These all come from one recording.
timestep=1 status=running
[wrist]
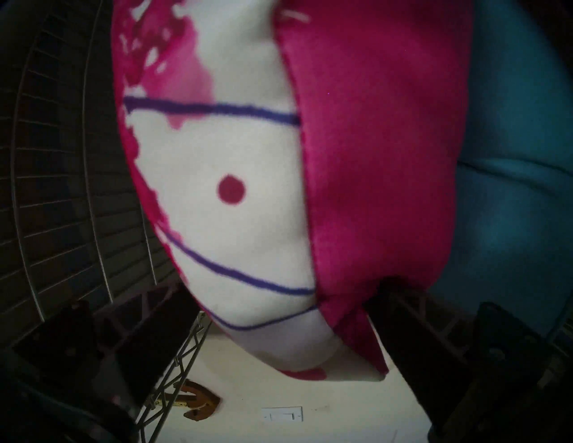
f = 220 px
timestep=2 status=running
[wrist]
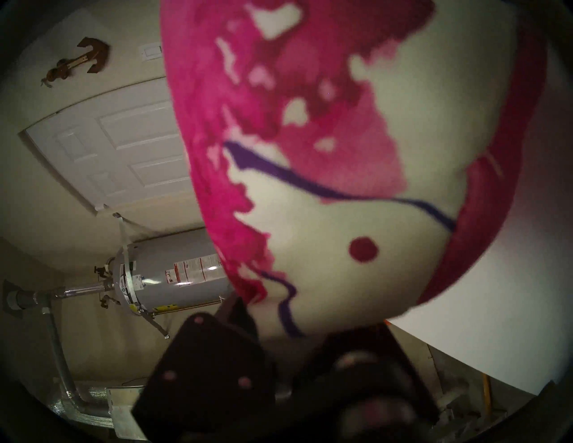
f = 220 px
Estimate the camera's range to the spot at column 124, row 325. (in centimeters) About 180.3 cm.
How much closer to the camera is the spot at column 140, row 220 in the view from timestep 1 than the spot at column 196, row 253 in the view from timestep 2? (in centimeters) 135.6 cm.
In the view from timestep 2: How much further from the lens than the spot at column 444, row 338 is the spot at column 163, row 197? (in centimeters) About 128.7 cm.
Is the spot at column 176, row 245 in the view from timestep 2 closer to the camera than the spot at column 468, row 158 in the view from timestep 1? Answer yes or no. No.
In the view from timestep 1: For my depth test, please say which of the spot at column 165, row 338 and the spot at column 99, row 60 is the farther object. The spot at column 99, row 60.
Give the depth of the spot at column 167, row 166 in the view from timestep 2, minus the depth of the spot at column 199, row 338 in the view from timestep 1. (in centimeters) 91.9 cm.
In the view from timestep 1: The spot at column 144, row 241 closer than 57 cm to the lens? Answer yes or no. Yes.
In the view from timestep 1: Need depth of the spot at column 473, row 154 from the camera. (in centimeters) About 9.7 cm.
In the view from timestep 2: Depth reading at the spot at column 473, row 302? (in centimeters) About 16.0 cm.
